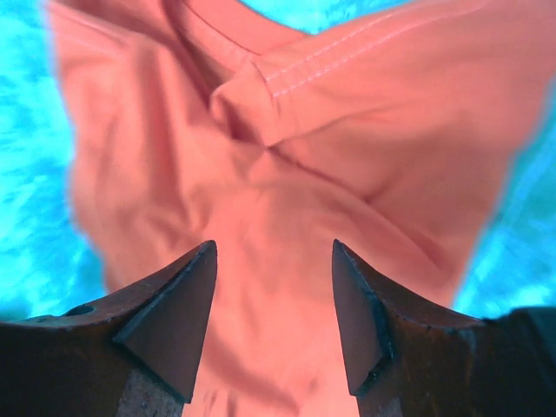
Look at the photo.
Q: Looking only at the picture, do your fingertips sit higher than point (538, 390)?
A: Yes.
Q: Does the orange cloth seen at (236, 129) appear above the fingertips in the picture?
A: Yes.
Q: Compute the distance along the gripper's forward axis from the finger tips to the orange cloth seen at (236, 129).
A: Roughly 4.9 centimeters.
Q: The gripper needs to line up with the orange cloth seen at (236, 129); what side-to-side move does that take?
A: Left by 1.8 centimeters.
